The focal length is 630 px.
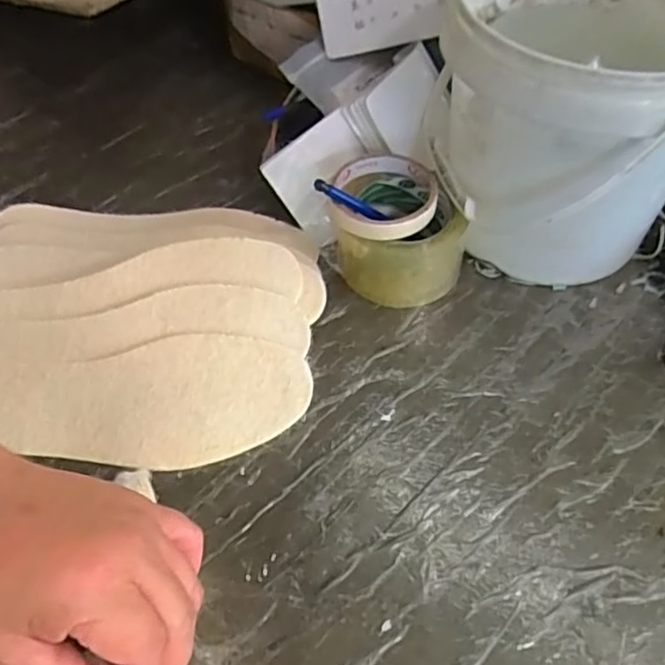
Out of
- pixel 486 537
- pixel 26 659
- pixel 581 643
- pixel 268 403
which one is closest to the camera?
pixel 26 659

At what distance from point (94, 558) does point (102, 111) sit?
1.938 ft

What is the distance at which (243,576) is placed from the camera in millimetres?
391

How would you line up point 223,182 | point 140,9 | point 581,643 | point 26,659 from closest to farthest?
point 26,659, point 581,643, point 223,182, point 140,9

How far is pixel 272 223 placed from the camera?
578mm

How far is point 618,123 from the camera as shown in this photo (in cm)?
38.9

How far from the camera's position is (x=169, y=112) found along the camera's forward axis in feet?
2.365

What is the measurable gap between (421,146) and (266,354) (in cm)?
25.8

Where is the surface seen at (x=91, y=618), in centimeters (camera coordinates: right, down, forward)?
(-8.9, 10.6, 23.2)

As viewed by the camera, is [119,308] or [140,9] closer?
[119,308]

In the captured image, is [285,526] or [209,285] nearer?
[285,526]

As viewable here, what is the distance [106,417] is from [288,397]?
12.8 cm

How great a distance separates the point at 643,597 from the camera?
373mm

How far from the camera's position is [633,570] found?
38.3 centimetres

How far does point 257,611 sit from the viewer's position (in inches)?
14.89

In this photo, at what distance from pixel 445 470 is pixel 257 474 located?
0.432ft

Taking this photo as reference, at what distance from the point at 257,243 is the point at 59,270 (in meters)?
0.160

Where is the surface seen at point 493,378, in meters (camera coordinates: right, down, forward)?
(0.124, 0.036, 0.478)

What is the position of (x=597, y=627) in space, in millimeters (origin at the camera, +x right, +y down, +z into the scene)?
(161, 179, 364)

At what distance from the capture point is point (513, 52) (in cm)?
39.3

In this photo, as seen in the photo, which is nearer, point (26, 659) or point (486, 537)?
point (26, 659)

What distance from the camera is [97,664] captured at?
262 millimetres
